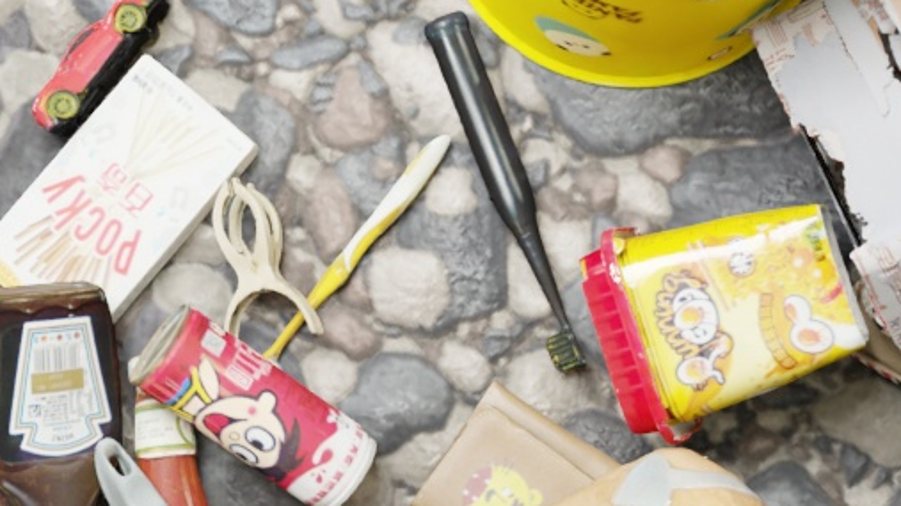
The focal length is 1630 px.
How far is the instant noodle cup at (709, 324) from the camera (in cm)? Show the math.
Endpoints: (601, 350), (843, 262)
Actual span ≈ 13.5 cm
Span in pixels = √((843 − 601)² + (350 − 262)²) = 258 px
Distance = focal length × actual span / span in pixels = 1630 × 13.5 / 258 = 85.3 cm
